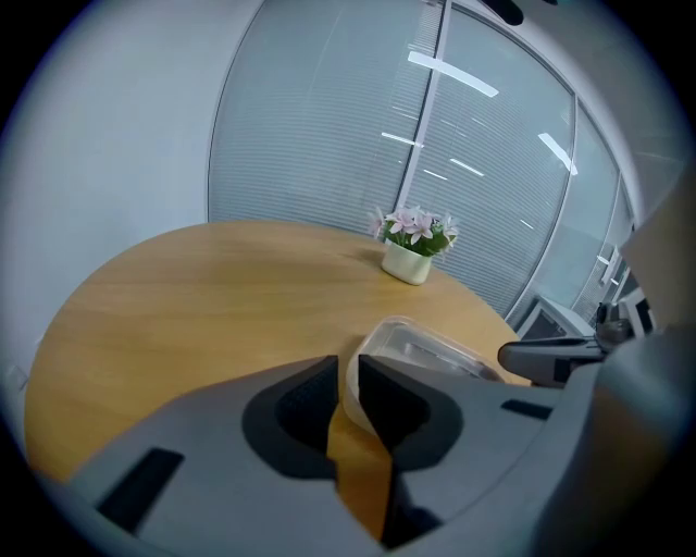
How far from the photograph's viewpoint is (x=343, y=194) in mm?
692

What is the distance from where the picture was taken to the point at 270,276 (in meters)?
0.269

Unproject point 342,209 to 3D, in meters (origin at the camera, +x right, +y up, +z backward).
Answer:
(-0.038, 0.321, -0.725)

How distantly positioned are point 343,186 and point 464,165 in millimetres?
583

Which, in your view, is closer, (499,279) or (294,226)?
(294,226)

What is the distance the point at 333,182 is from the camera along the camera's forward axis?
0.668 metres

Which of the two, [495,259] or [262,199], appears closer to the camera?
[262,199]

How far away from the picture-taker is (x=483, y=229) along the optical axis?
0.706 m

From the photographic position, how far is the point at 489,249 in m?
0.753

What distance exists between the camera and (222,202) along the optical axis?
0.707 meters

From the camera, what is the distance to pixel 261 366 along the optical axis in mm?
134

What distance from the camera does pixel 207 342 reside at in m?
0.133

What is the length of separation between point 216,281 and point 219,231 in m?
0.284

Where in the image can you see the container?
(430, 348)

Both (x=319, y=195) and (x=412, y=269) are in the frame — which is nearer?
(x=412, y=269)

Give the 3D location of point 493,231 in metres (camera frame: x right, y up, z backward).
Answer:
(0.774, 0.257, -0.704)

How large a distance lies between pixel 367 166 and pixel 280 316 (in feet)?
2.324

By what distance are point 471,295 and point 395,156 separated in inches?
24.91
